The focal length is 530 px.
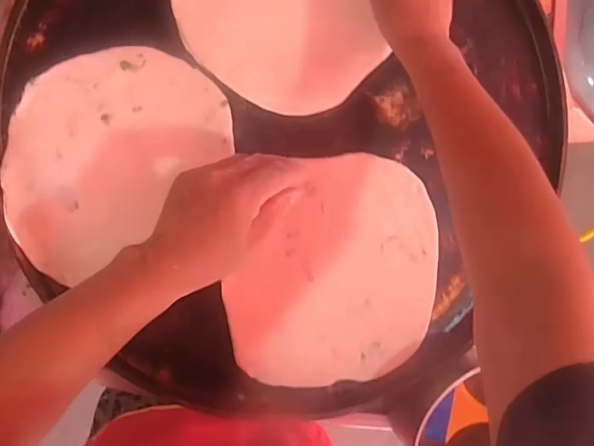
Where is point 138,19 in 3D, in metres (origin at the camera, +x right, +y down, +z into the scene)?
(-0.141, -0.182, 0.437)

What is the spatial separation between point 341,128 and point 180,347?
0.839 feet

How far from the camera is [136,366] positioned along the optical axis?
1.530 feet

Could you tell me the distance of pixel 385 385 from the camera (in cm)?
52.8

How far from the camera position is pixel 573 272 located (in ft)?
0.963

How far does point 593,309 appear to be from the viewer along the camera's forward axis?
0.286 meters

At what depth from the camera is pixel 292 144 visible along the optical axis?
491 millimetres

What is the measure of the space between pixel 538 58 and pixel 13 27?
1.793 ft

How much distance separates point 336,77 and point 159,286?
26.5 centimetres

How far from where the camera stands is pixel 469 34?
0.516 meters

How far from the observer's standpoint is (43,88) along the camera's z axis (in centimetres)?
42.4

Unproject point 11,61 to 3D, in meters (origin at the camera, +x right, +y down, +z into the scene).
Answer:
(-0.257, -0.143, 0.412)

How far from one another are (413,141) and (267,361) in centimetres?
25.7

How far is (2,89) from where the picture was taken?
0.415 meters

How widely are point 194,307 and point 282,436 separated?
0.295 m

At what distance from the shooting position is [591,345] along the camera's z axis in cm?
27.9

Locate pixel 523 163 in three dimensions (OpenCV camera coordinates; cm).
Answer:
(15.6, -3.6, 33.8)
